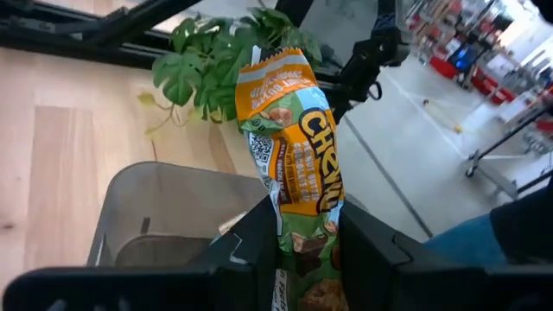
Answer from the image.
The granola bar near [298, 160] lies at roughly 8 centimeters from the camera.
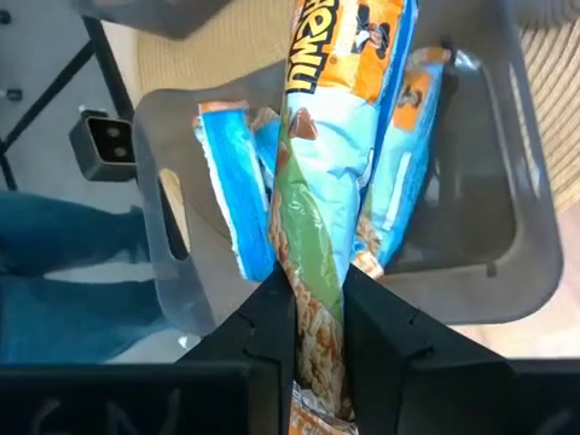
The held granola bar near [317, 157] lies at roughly 9 centimeters from the camera.
